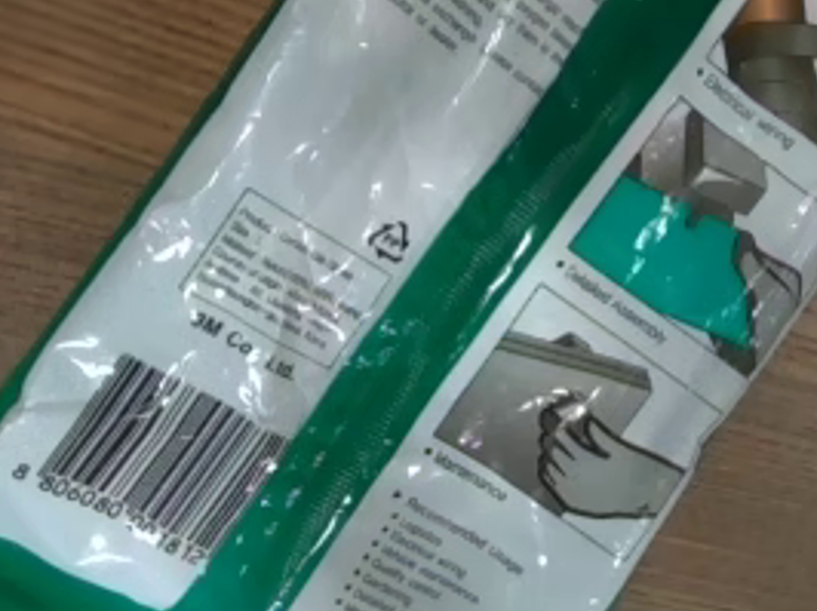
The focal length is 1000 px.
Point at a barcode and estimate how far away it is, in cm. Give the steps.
Position in the image: (161, 449)
Edge pixels: (81, 414), (246, 503)
Size in pixels = sqrt((246 - 81)^2 + (503 - 414)^2) = 187 px
True size ≈ 3.6 cm
Distance = focal length * true size / size in pixels = 1000 * 3.6 / 187 = 19.3 cm
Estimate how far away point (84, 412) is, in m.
0.185
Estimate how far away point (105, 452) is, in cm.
18.7
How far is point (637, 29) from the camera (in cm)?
19.8
